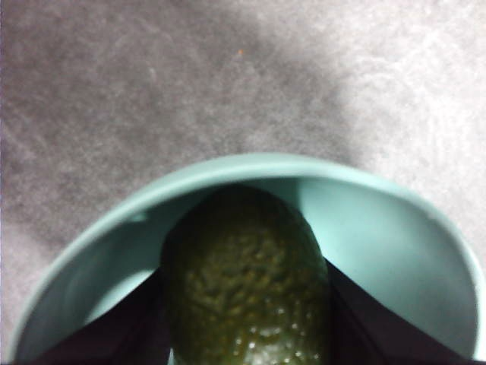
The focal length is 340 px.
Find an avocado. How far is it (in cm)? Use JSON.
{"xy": [247, 282], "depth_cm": 7.5}
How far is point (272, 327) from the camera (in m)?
0.07
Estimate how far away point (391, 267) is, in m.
0.14
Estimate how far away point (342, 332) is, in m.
0.09
